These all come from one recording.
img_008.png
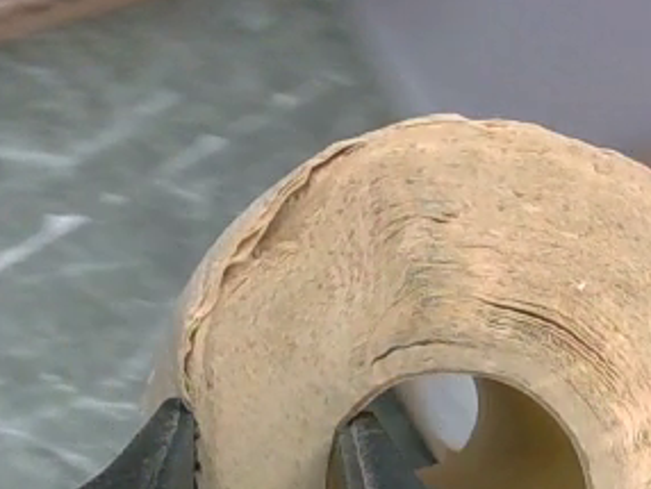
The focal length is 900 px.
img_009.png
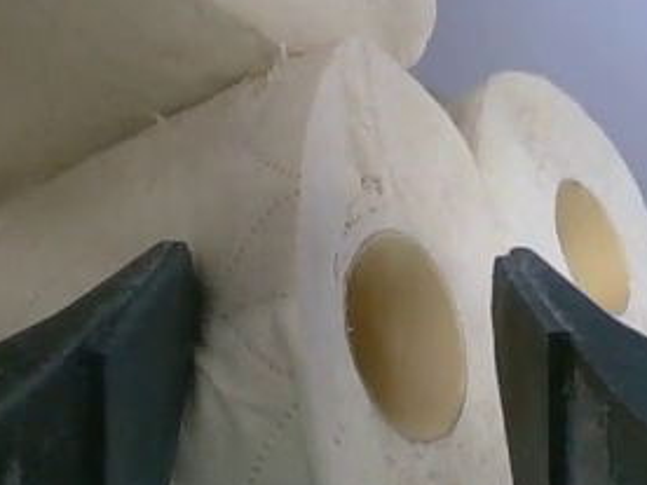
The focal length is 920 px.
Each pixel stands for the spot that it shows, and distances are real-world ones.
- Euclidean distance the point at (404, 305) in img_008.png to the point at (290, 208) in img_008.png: 0.9 inches.
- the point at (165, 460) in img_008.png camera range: 4.3 inches.
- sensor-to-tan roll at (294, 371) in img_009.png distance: 5.3 inches.
